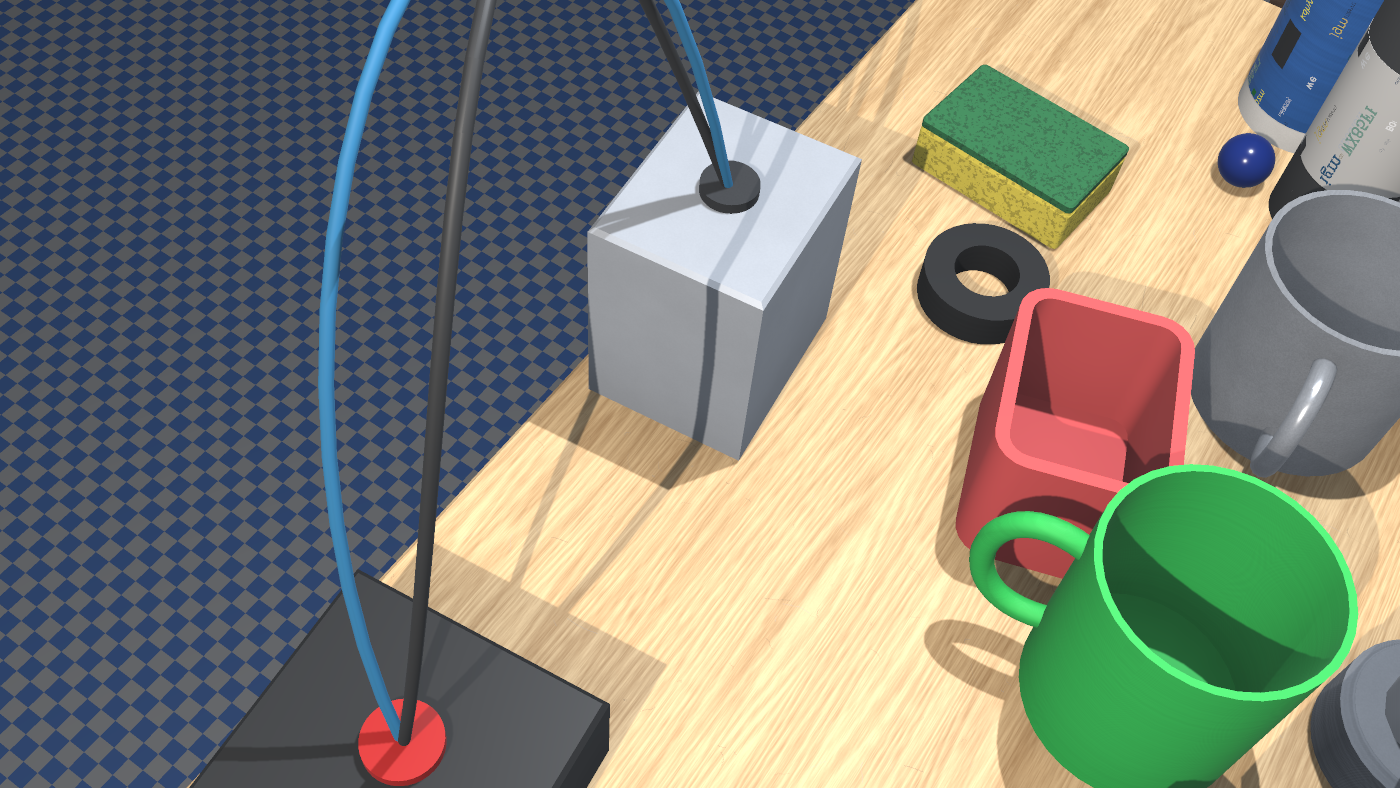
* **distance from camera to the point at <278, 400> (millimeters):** 1589
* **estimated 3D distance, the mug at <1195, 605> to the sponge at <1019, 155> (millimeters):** 244
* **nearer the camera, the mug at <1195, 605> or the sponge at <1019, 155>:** mug
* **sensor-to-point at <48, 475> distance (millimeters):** 1513
